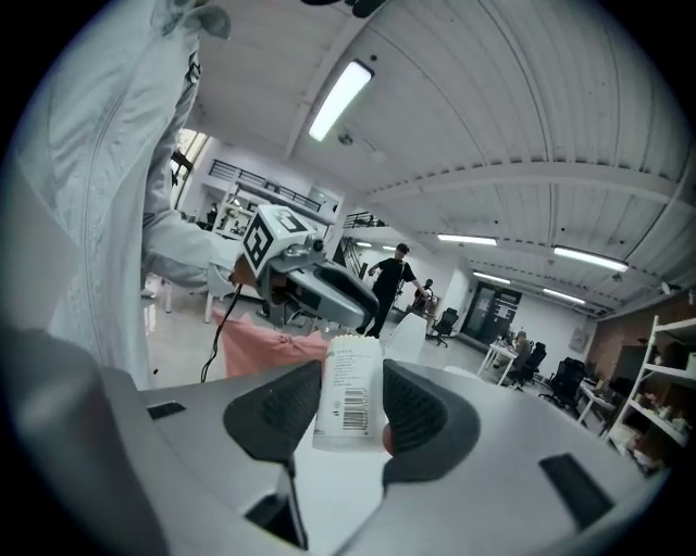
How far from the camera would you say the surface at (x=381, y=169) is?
~261.5 centimetres
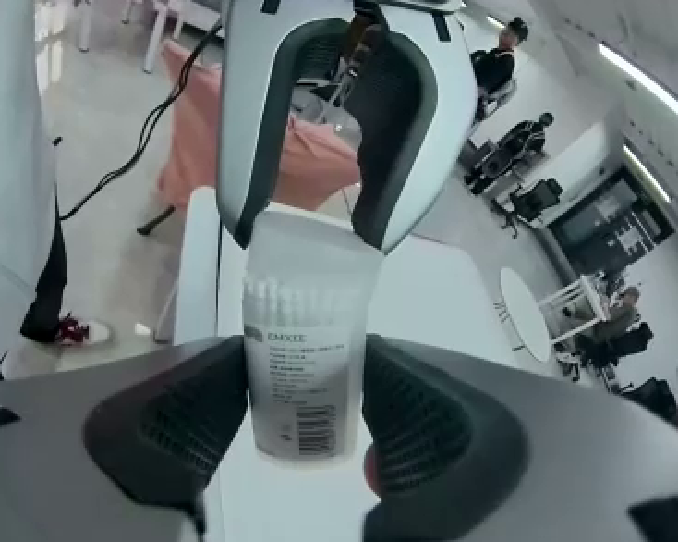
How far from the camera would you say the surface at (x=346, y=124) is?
~289.6 centimetres
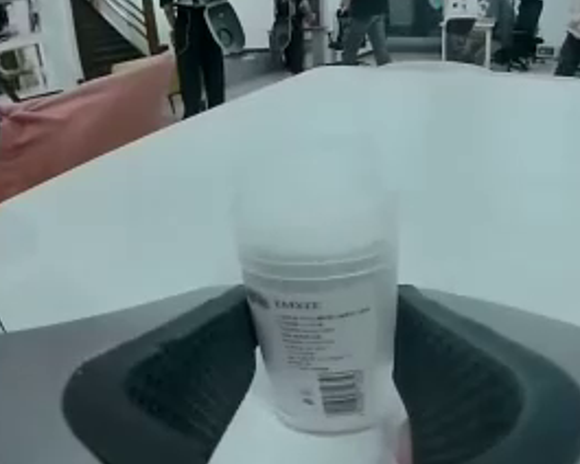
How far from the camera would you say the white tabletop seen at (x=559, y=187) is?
~21.9 centimetres
